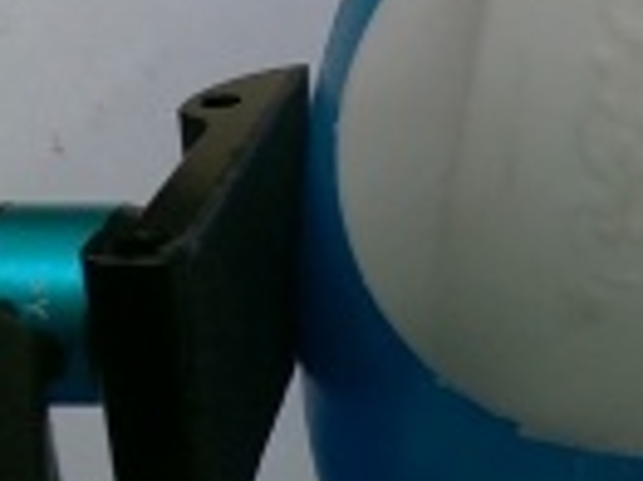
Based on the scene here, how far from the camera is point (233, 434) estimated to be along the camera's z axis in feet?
0.289

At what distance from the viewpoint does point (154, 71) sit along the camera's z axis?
10.46 inches

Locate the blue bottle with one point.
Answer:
[606,272]

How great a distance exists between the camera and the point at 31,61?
0.897 feet

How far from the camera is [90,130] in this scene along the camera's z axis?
0.270 meters

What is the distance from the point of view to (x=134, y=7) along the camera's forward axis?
0.267 meters

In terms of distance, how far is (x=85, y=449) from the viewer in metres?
0.271
